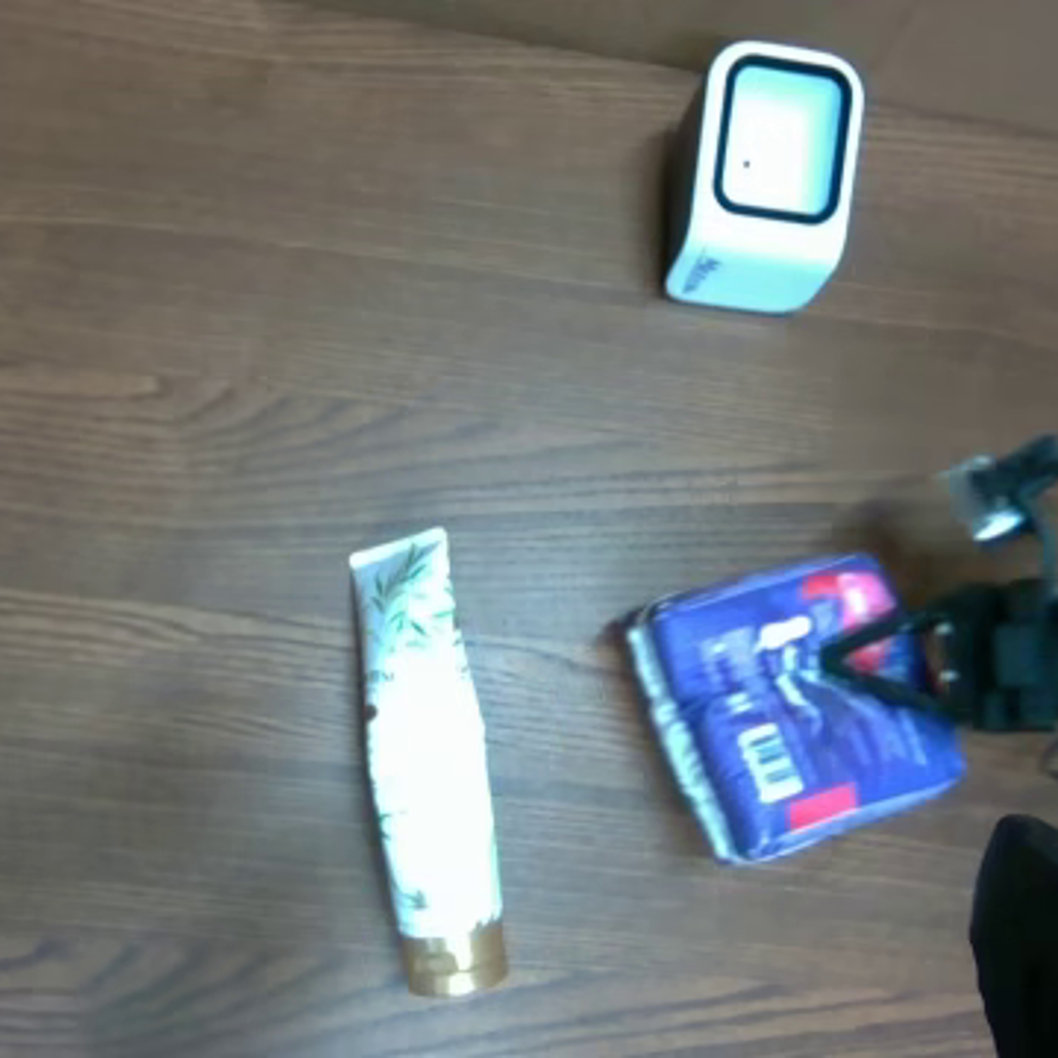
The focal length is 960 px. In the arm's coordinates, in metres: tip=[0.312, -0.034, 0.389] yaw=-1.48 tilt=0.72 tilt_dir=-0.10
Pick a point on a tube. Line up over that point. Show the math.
Tube: pixel (427, 747)
Spot straight below the gripper: (326, 793)
Offset right in the image ~ 0.045 m
Offset up in the image ~ 0.022 m
Image right, in the arm's axes = (cos(yaw), sin(yaw)) = (cos(-1.48), sin(-1.48)) = (0.091, -0.996)
Image up, in the arm's axes = (-sin(yaw), cos(yaw)) = (0.996, 0.091)
Move = offset right * image right + offset up * image up = 0.045 * (0.091, -0.996) + 0.022 * (0.996, 0.091) = (0.026, -0.043) m
Goal = tip + move = (0.312, -0.034) + (0.026, -0.043) = (0.338, -0.077) m
Distance to move = sqrt(0.026**2 + (-0.043)**2) = 0.050 m
Lined up to begin with (within 0.02 m)? 0.050 >= 0.02, so no
